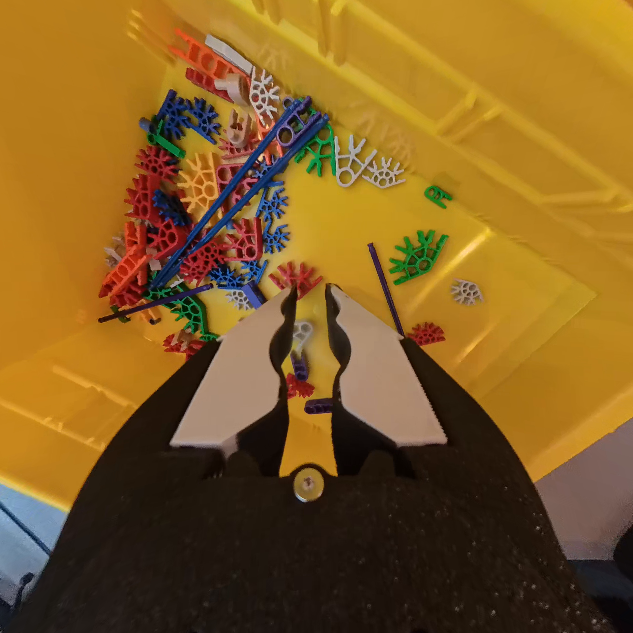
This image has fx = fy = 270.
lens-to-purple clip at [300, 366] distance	0.189 meters
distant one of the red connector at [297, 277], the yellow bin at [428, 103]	the red connector
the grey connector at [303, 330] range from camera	0.174 meters
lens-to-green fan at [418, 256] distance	0.152 meters
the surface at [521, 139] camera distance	0.073 meters
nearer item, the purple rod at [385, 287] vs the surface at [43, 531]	the purple rod at [385, 287]
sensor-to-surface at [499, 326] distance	0.165 meters
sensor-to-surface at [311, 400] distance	0.202 meters
